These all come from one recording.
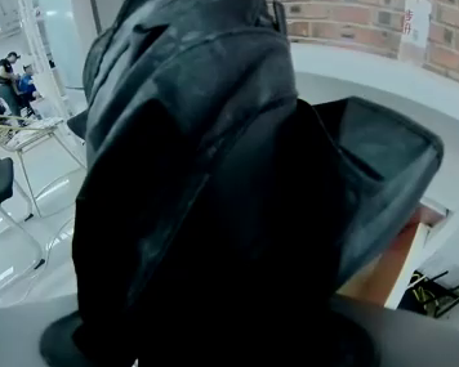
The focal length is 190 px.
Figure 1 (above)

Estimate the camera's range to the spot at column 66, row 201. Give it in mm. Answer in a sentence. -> It's about 972 millimeters away.
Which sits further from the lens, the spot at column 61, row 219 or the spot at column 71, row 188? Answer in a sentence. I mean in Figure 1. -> It's the spot at column 71, row 188.
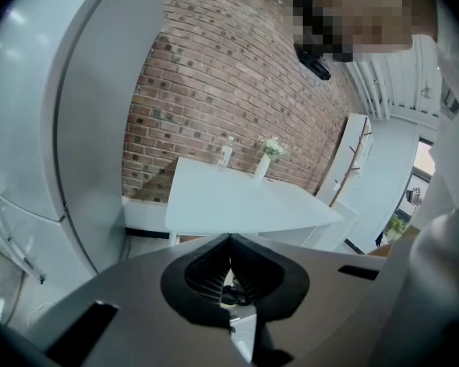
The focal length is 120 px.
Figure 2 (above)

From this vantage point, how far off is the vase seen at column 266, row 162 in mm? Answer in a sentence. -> I'd estimate 806 millimeters.
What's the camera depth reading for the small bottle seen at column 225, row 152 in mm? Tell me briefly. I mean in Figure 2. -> 702 millimeters or so.
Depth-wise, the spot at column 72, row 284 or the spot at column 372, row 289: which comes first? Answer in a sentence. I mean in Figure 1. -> It's the spot at column 372, row 289.
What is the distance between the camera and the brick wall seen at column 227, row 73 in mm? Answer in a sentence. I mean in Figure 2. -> The brick wall seen at column 227, row 73 sits about 580 millimeters away.
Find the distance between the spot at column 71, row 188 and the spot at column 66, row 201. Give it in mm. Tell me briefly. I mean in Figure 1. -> About 127 millimeters, straight-line.
